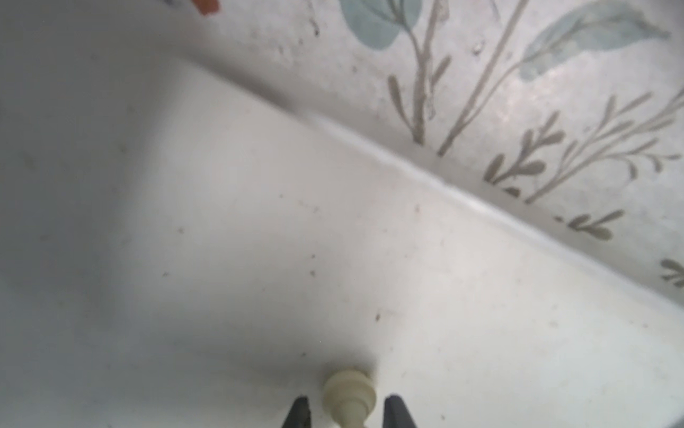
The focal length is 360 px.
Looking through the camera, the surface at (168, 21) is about 6.7 centimetres away.
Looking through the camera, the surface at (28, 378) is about 11.1 centimetres away.
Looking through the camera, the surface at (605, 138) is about 7.6 centimetres away.
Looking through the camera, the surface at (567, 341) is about 9.9 centimetres away.
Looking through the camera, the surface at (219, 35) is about 6.9 centimetres away.
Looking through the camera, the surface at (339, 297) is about 9.3 centimetres away.
